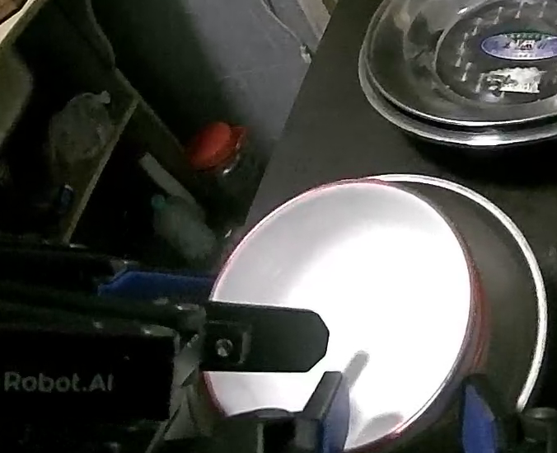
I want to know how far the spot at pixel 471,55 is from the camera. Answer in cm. 30.9cm.
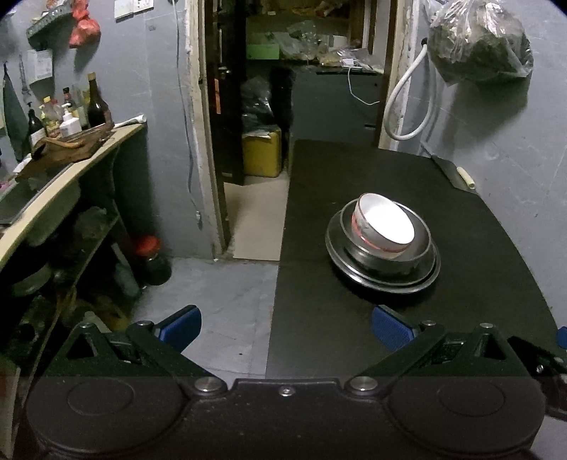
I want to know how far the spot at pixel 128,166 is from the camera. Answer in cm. 97.6cm.
